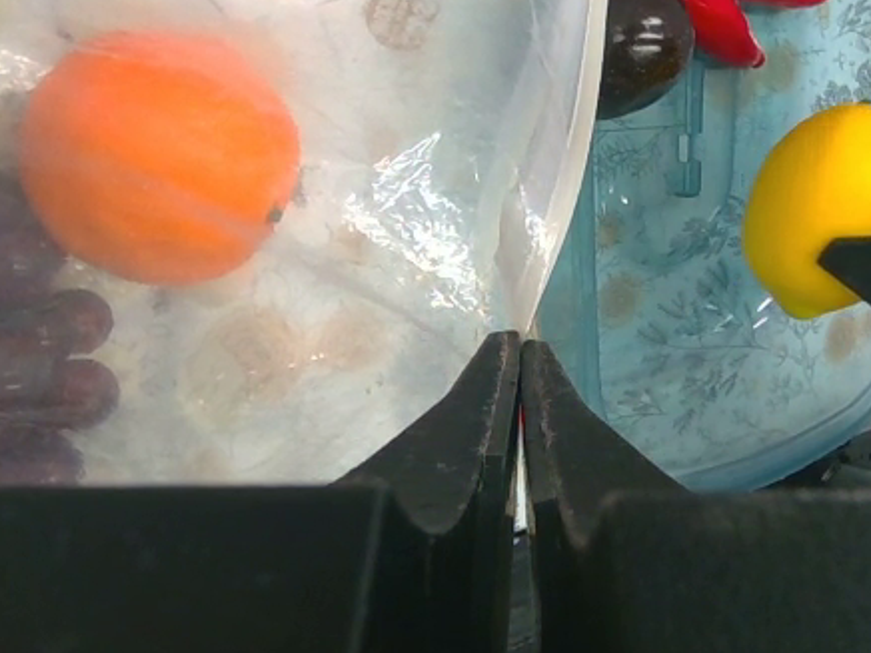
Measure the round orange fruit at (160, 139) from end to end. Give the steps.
Real span ≈ 7.2 cm
Edges: (160, 32), (160, 284)
Span in pixels = 284 - 32 = 252 px
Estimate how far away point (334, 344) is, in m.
0.320
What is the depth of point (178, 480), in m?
0.293
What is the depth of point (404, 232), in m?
0.326
